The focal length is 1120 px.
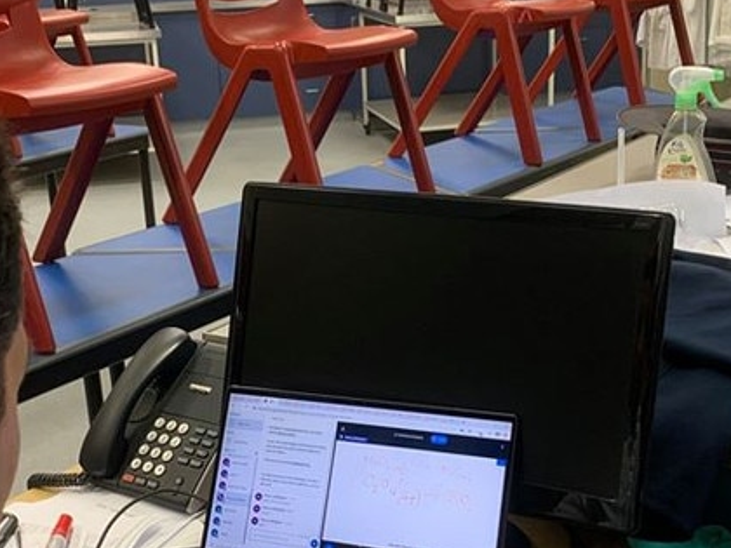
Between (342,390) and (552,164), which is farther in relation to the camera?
(552,164)

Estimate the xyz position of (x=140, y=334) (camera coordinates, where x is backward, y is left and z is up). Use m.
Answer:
(-2.22, 0.44, -0.12)

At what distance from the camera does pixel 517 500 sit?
3.55 feet

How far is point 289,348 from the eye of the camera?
1167 mm

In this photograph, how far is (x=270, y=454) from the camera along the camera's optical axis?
3.55ft

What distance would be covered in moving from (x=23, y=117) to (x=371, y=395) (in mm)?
1153

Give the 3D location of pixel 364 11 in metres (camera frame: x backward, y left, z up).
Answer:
(-5.98, 0.00, 1.41)

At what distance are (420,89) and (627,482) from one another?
18.6ft

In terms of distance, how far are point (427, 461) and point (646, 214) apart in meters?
0.30

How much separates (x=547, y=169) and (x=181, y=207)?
130cm

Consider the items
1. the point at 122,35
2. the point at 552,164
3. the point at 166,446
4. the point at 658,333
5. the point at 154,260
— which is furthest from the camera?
the point at 122,35

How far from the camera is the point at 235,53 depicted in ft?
9.38

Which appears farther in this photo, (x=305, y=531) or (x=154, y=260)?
(x=154, y=260)

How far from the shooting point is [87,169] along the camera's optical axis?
265 cm

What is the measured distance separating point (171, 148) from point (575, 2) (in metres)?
1.84

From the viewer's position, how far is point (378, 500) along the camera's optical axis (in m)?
1.04

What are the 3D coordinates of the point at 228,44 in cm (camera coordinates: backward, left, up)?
(-288, 35, 59)

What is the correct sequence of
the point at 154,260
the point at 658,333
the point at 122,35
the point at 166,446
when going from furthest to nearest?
1. the point at 122,35
2. the point at 154,260
3. the point at 166,446
4. the point at 658,333

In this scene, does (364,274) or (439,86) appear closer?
(364,274)

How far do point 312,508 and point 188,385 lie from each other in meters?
0.30

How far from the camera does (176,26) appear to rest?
246 inches

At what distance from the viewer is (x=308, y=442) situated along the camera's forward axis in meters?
1.07

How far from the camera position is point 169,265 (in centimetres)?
256
